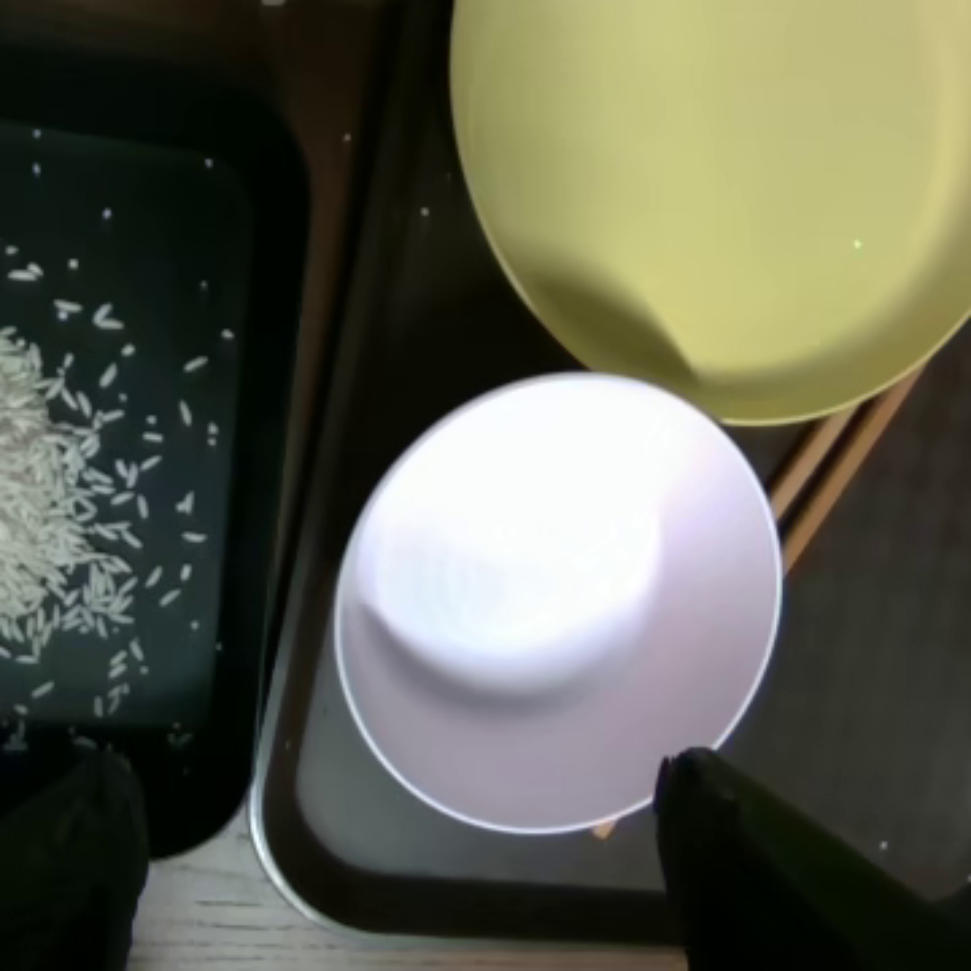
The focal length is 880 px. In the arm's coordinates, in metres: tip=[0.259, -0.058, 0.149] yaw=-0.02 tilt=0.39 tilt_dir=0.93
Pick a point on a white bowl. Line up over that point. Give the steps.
White bowl: at (559, 592)
Where the gripper would land: (263, 539)
Error right in the picture ≈ 0.089 m
Error up in the picture ≈ -0.020 m
Picture right, in the arm's axes = (cos(yaw), sin(yaw)) = (cos(-0.02), sin(-0.02)) = (1.000, -0.020)
Picture up, in the arm's axes = (-sin(yaw), cos(yaw)) = (0.020, 1.000)
Move = error right · picture right + error up · picture up = 0.089 · (1.000, -0.020) + (-0.020) · (0.020, 1.000) = (0.089, -0.022) m
New position = tip + move = (0.259, -0.058) + (0.089, -0.022) = (0.348, -0.080) m
Length of the move = √(0.089² + (-0.022)²) = 0.092 m
Already lined up (within 0.02 m)? 0.092 ≥ 0.02, so no
